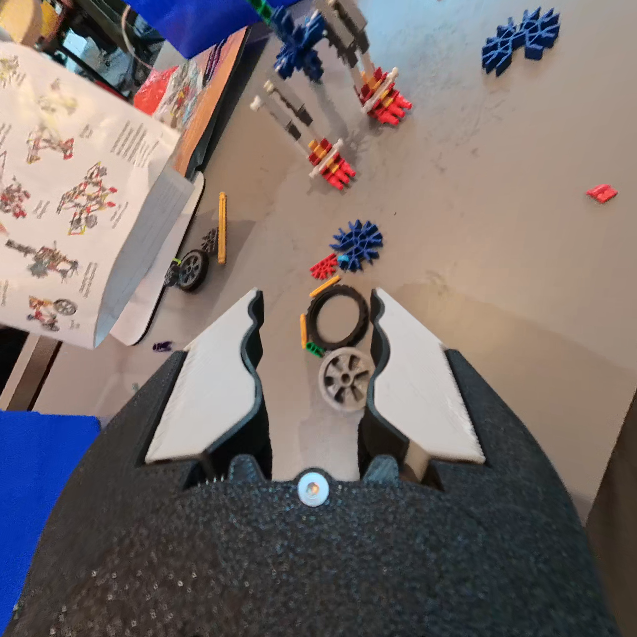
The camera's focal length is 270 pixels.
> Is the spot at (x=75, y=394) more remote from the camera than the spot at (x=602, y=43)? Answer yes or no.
Yes
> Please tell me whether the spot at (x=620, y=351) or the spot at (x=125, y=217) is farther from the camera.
The spot at (x=125, y=217)
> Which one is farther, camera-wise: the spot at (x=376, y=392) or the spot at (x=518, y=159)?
The spot at (x=518, y=159)
